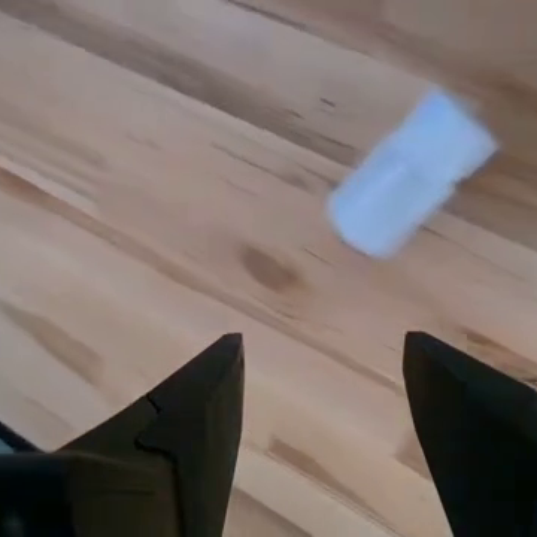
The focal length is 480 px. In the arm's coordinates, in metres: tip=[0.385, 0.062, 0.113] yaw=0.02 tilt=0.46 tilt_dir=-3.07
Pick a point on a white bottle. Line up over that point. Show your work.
White bottle: at (393, 193)
Spot straight below the gripper: (430, 222)
Error right in the picture ≈ -0.010 m
Error up in the picture ≈ 0.017 m
Picture right, in the arm's axes = (cos(yaw), sin(yaw)) = (cos(0.02), sin(0.02)) = (1.000, 0.020)
Picture up, in the arm's axes = (-sin(yaw), cos(yaw)) = (-0.020, 1.000)
Move = error right · picture right + error up · picture up = -0.010 · (1.000, 0.020) + 0.017 · (-0.020, 1.000) = (-0.010, 0.017) m
Target = tip + move = (0.385, 0.062) + (-0.010, 0.017) = (0.375, 0.079) m
Length of the move = √((-0.010)² + 0.017²) = 0.01972 m
Lined up already (within 0.02 m)? 0.01972 < 0.02, so yes
